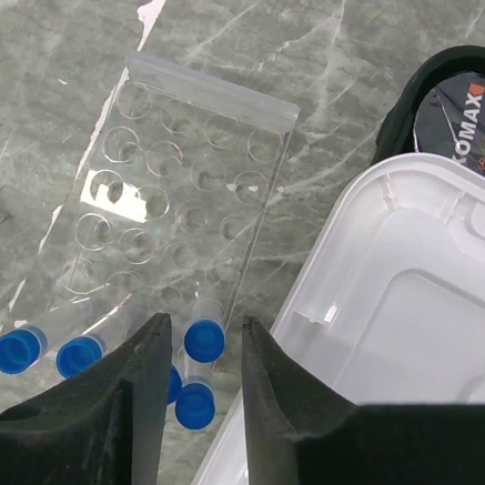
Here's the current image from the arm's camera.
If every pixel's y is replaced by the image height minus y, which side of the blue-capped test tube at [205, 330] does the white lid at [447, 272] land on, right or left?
right
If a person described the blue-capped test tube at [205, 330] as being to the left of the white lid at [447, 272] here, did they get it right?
yes
